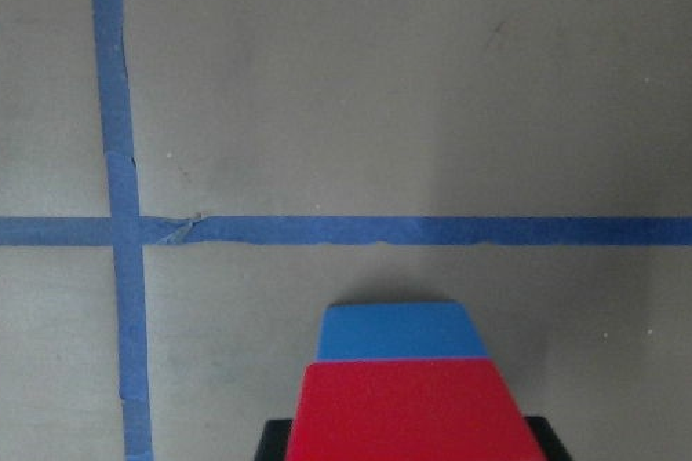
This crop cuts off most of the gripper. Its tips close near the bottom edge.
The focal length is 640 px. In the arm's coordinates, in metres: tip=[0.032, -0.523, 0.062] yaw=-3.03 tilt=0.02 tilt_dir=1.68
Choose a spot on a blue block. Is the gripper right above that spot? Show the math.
Blue block: at (423, 330)
Going straight down, the gripper lands at: (390, 360)
Gap right in the picture ≈ 0.009 m
Gap up in the picture ≈ 0.020 m
Picture right, in the arm's axes = (cos(yaw), sin(yaw)) = (cos(-3.03), sin(-3.03)) = (-0.994, -0.111)
Picture up, in the arm's axes = (-sin(yaw), cos(yaw)) = (0.111, -0.994)
Move = gap right × picture right + gap up × picture up = 0.009 × (-0.994, -0.111) + 0.020 × (0.111, -0.994) = (-0.007, -0.021) m
Target = tip + move = (0.032, -0.523) + (-0.007, -0.021) = (0.025, -0.544) m
Distance to move = √((-0.007)² + (-0.021)²) = 0.022 m
Lined up (within 0.02 m)? 0.022 ≥ 0.02, so no
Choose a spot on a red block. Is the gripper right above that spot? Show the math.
Red block: at (414, 456)
Going straight down, the gripper lands at: (390, 360)
Gap right in the picture ≈ 0.000 m
Gap up in the picture ≈ 0.018 m, after correcting for the viewing angle (in raw pixels, the point is below the landing spot)
Picture right, in the arm's axes = (cos(yaw), sin(yaw)) = (cos(-3.03), sin(-3.03)) = (-0.994, -0.111)
Picture up, in the arm's axes = (-sin(yaw), cos(yaw)) = (0.111, -0.994)
Move = gap right × picture right + gap up × picture up = 0.000 × (-0.994, -0.111) + 0.018 × (0.111, -0.994) = (0.002, -0.018) m
Target = tip + move = (0.032, -0.523) + (0.002, -0.018) = (0.034, -0.541) m
Distance to move = √(0.002² + (-0.018)²) = 0.018 m
Lined up (within 0.02 m)? 0.018 < 0.02, so yes
